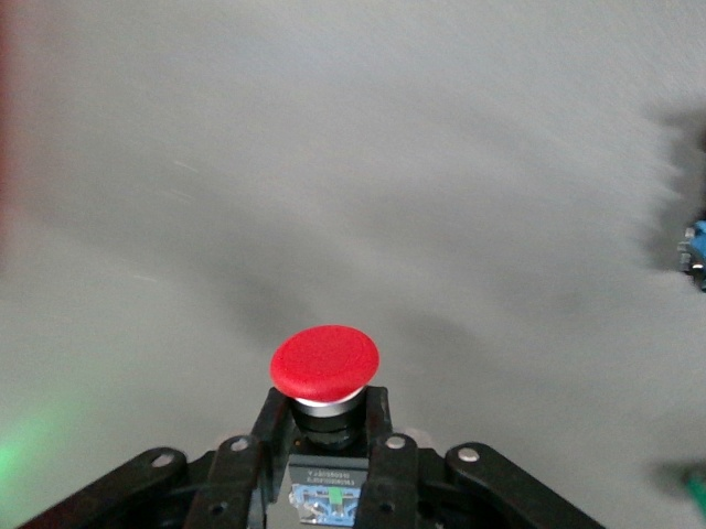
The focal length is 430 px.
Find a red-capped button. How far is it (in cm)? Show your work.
Position in the image: (324, 363)
Edges: (270, 363), (377, 363)
Apparent size = 377 - 270 = 107 px
Physical size ~ 3.7 cm
Depth = focal length * physical size / apparent size = 430 * 3.7 / 107 = 14.9 cm
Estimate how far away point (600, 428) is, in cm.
25.4
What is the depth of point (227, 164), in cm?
22.8
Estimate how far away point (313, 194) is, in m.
0.23
